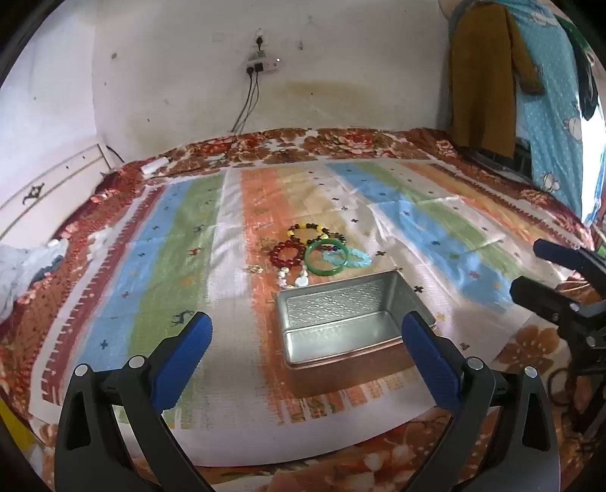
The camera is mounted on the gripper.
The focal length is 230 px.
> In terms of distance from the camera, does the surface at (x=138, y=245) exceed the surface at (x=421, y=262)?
yes
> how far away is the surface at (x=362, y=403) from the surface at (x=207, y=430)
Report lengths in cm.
Somewhere around 15.6 centimetres.
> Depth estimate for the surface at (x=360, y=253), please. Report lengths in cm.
Maybe 40.1 centimetres.
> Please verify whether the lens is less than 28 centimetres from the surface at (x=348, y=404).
yes
